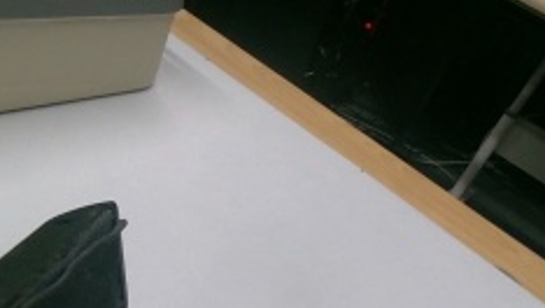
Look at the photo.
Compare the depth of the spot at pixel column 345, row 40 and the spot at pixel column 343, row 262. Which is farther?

spot at pixel column 345, row 40

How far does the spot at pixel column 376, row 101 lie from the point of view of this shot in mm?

2056

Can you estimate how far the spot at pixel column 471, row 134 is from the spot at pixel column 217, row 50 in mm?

1361

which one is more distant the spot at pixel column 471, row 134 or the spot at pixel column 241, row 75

spot at pixel column 471, row 134

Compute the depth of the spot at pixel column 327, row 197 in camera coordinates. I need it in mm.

401

